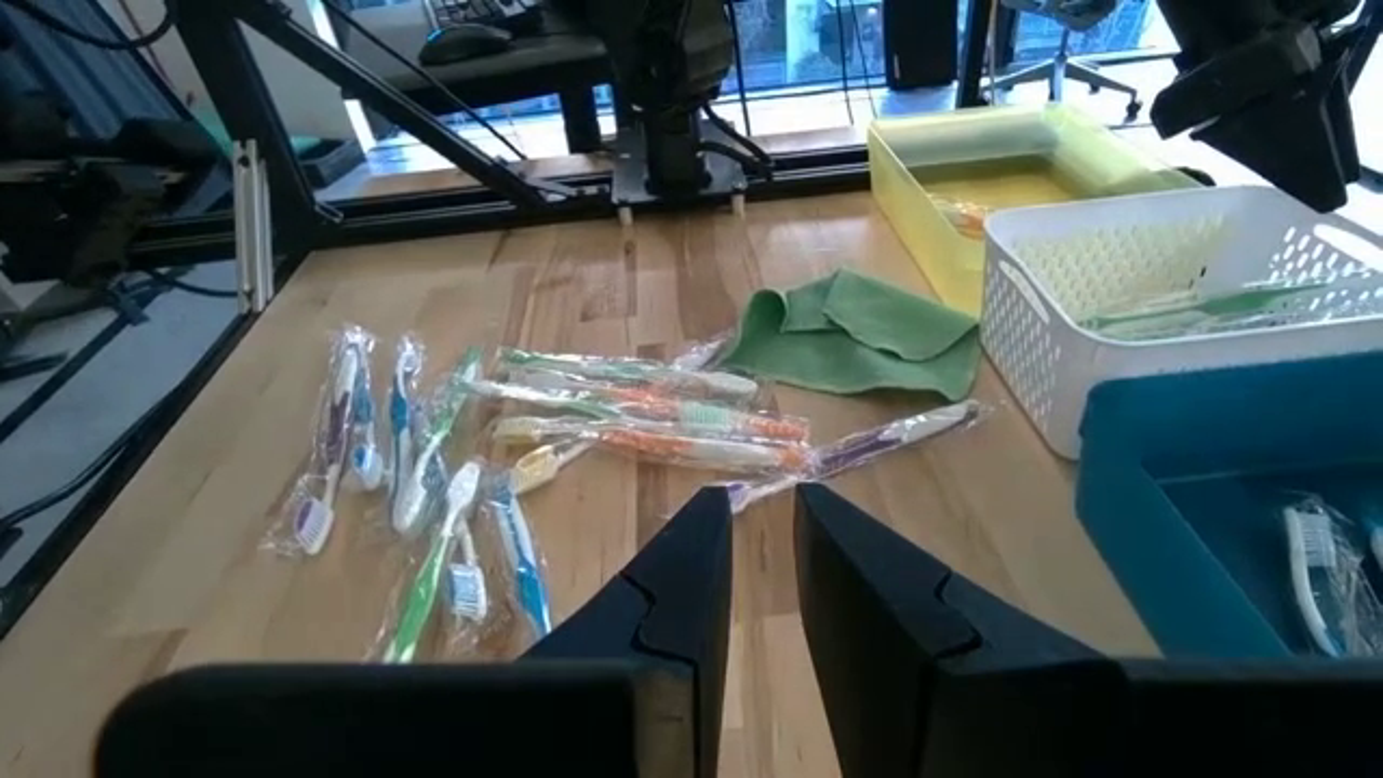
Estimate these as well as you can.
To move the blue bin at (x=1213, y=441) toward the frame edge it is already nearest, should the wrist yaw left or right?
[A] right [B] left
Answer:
B
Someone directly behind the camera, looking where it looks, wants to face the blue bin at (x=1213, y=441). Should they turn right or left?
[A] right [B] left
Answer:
A
